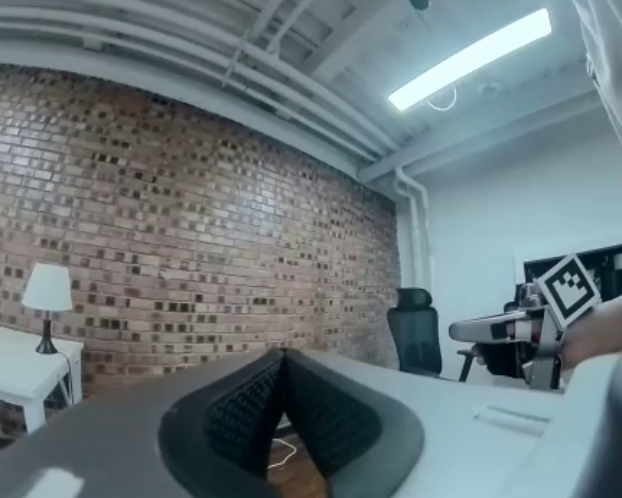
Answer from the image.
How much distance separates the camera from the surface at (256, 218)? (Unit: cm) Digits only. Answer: 149
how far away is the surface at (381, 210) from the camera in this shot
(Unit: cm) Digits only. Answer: 266
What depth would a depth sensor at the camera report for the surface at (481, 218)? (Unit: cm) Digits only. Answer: 205
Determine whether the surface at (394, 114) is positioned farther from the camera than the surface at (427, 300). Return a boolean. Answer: true
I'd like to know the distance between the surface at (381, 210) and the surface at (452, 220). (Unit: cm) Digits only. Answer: 83
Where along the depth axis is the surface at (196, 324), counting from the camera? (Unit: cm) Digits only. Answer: 112
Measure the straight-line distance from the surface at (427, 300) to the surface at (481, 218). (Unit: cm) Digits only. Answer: 120
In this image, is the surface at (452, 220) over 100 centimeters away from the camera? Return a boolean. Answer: true
